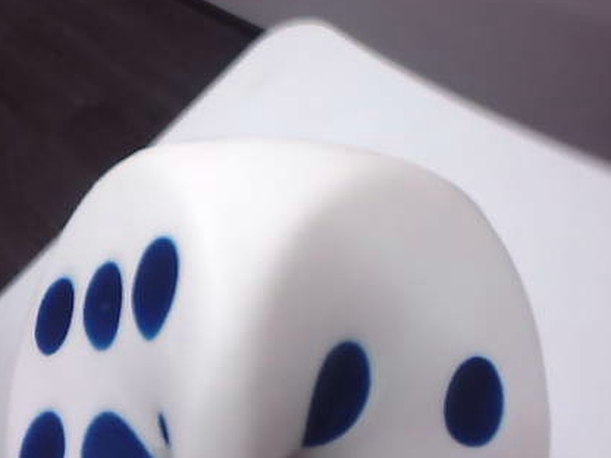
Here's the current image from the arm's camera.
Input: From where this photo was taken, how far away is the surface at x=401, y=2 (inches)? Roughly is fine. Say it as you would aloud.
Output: forty-three inches
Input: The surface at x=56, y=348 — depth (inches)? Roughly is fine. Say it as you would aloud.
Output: five inches
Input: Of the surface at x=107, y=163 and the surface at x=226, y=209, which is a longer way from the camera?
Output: the surface at x=107, y=163
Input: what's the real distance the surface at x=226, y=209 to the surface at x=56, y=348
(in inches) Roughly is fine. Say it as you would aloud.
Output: two inches
